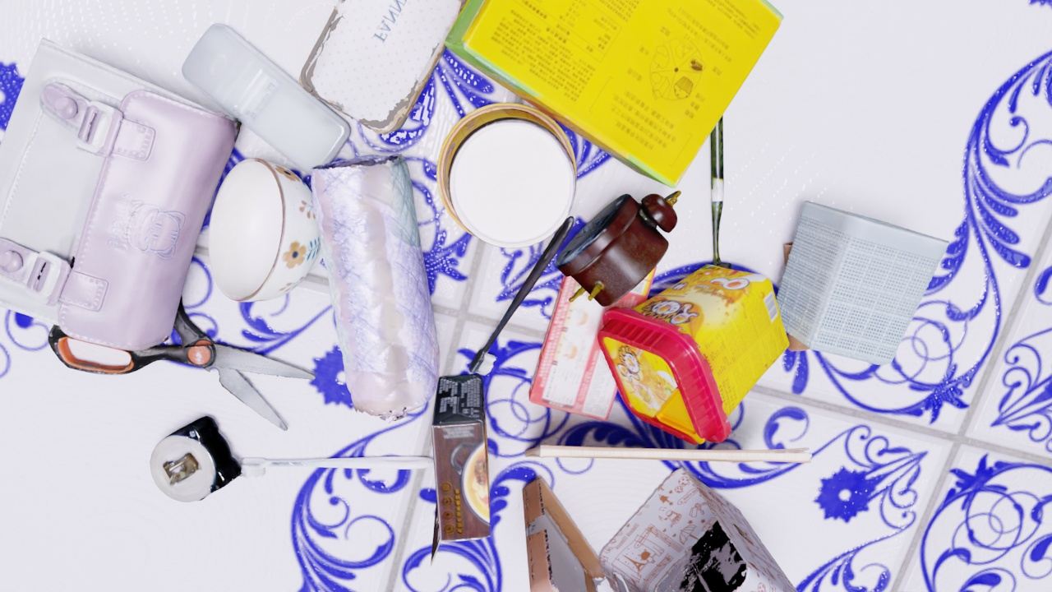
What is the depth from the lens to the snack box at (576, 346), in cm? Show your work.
Opposite edges: (651, 271), (605, 419)
True size parallel to the image plane ≈ 13.9 cm
Size in the image = sqrt((651 - 605)^2 + (419 - 271)^2) = 155 px
Focal length ≈ 750 px
Distance = focal length * true size / size in the image = 750 * 13.9 / 155 = 67.3 cm
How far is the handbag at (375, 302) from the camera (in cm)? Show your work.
Opposite edges: (356, 159), (400, 416)
True size parallel to the image plane ≈ 20.7 cm
Size in the image = sqrt((400 - 356)^2 + (416 - 159)^2) = 261 px
Distance = focal length * true size / size in the image = 750 * 20.7 / 261 = 59.5 cm
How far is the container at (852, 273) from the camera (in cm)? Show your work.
Opposite edges: (784, 268), (918, 306)
True size parallel to the image plane ≈ 11.6 cm
Size in the image = sqrt((918 - 784)^2 + (306 - 268)^2) = 139 px
Distance = focal length * true size / size in the image = 750 * 11.6 / 139 = 62.6 cm
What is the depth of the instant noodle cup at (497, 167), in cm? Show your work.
Opposite edges: (506, 103), (506, 248)
True size parallel to the image plane ≈ 11.4 cm
Size in the image = 248 - 103 = 145 px
Distance = focal length * true size / size in the image = 750 * 11.4 / 145 = 59.0 cm
